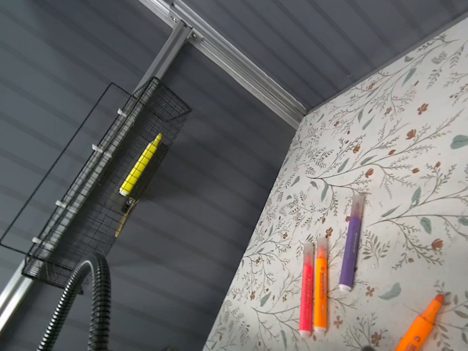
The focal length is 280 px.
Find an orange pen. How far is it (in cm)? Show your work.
Pixel: (320, 274)
Edges: (320, 237), (320, 332)
Size in pixels = 332 − 237 = 95 px
True size ≈ 13.1 cm
Distance from the camera = focal length × true size / size in pixels = 280 × 13.1 / 95 = 38.6 cm
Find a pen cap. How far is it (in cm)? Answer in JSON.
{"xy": [358, 198], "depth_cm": 40.1}
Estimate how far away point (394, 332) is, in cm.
27.4
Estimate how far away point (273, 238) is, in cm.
58.6
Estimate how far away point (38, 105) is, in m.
0.548
